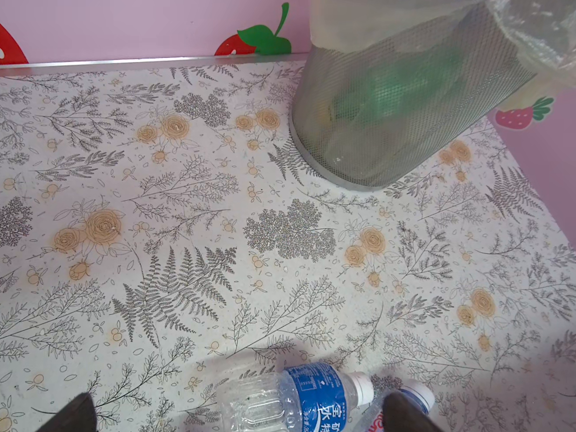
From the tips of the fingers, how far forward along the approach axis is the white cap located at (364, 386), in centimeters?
14.1
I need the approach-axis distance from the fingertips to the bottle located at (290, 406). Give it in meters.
0.111
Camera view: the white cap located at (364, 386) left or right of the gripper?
right
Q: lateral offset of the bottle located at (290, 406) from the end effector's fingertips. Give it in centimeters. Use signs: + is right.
4.2
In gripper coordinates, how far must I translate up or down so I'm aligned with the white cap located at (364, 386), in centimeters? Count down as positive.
17.3
